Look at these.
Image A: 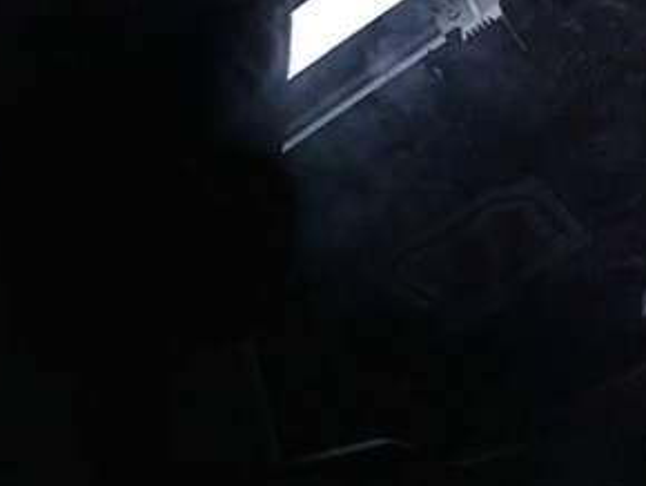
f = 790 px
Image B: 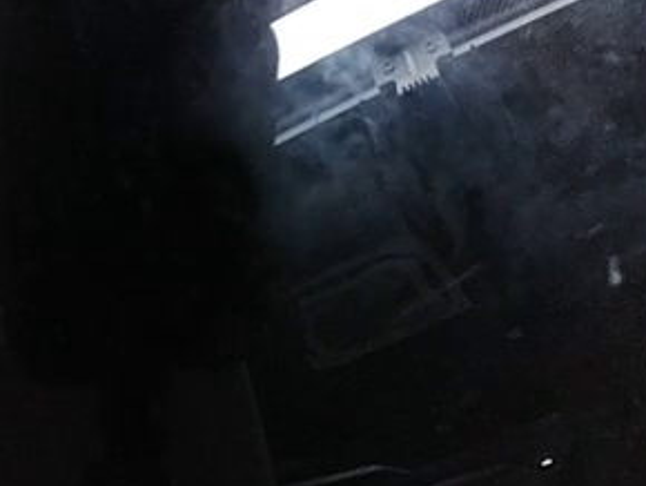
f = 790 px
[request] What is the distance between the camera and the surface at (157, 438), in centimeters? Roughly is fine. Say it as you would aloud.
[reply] Five centimetres
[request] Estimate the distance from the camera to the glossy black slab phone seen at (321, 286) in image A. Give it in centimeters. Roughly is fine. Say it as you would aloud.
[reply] Five centimetres
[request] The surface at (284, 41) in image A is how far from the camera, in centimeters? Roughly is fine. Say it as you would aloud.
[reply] Five centimetres
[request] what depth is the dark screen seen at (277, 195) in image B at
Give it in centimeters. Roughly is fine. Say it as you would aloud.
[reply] Five centimetres
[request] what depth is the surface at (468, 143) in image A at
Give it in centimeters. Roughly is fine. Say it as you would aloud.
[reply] Five centimetres
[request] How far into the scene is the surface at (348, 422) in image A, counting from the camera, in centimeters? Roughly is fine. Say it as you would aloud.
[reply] Five centimetres
